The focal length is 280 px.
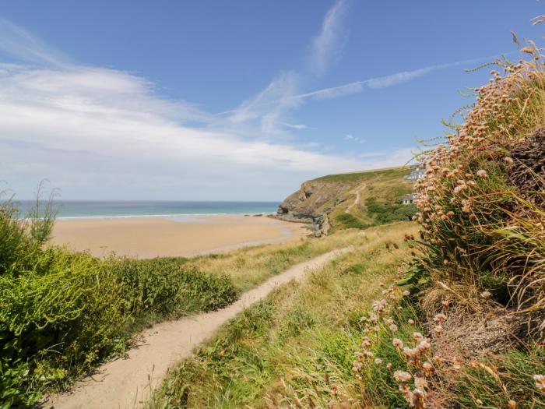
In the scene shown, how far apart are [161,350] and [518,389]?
284 inches

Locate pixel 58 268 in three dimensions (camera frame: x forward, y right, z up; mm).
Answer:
(6258, -4830, -1438)

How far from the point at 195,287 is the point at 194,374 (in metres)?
4.83

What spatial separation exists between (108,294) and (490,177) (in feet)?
29.0

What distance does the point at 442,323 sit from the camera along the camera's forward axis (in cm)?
326

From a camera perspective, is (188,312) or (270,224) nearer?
(188,312)

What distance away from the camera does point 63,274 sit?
5.86 meters

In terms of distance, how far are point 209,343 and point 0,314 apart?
4453mm

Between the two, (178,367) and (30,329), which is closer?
(30,329)

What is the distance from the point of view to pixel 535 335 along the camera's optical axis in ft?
8.23

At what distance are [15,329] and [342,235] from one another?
25619mm

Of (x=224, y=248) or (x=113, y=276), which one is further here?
(x=224, y=248)

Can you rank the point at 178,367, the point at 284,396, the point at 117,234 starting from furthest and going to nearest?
the point at 117,234
the point at 178,367
the point at 284,396

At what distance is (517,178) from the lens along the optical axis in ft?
11.8

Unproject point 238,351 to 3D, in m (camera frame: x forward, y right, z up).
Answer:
(6.76, -0.82, -3.58)

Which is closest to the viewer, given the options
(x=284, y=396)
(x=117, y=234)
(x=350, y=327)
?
(x=284, y=396)

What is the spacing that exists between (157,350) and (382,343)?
19.3 feet

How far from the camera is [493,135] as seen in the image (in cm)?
428

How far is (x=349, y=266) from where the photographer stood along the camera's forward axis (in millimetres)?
10719

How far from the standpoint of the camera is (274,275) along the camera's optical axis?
627 inches

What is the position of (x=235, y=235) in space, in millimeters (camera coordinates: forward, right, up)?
(50312, -6696, -5639)

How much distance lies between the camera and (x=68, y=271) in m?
6.21

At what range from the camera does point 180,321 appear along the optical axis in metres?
8.88
